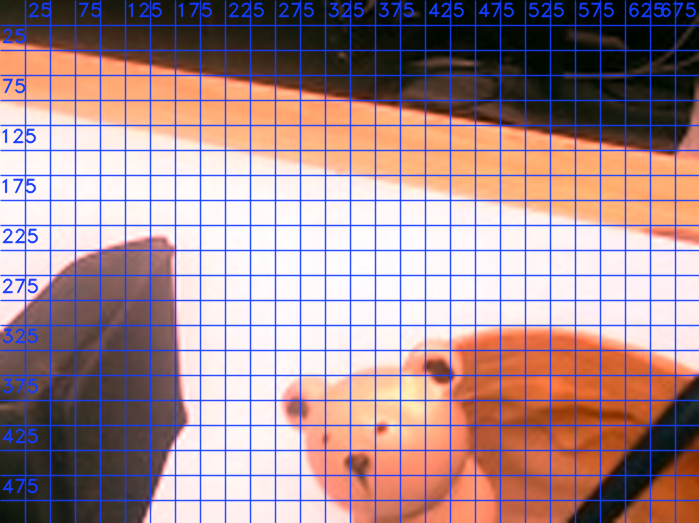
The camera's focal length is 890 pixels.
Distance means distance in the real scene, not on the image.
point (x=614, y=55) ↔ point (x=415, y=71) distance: 0.45 m.
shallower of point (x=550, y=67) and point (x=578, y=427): Point (x=578, y=427).
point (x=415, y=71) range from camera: 2.04 m.
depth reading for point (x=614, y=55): 1.95 m.
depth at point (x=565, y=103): 1.88 m.
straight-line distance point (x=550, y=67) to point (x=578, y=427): 1.57 m.
